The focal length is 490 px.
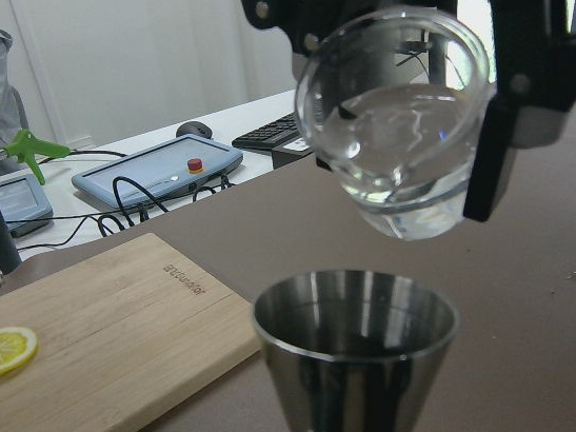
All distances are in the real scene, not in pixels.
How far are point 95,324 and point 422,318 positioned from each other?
0.387 metres

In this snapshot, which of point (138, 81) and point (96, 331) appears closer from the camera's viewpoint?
point (96, 331)

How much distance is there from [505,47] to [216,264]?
463mm

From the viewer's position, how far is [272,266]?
52.5 cm

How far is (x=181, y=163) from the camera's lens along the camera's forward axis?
1029 millimetres

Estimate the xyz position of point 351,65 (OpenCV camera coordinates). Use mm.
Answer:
(17, -40, 129)

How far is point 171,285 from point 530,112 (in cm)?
42.2

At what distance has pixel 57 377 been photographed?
38.7 cm

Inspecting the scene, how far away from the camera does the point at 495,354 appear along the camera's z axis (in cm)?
38.3

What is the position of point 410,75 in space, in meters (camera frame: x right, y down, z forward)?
(0.031, -0.036, 0.125)

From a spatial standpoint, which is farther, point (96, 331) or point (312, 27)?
point (96, 331)

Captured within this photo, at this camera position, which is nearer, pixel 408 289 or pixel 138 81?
pixel 408 289

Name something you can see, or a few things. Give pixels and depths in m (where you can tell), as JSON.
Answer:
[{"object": "water glass", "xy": [394, 138]}, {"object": "steel jigger", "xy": [354, 348], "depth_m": 0.132}]

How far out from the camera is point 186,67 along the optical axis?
270.0 cm

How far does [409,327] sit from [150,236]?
1.604 ft

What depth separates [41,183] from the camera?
105.2cm

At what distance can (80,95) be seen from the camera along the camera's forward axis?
7.886 feet

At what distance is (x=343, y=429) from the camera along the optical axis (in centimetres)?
10.2
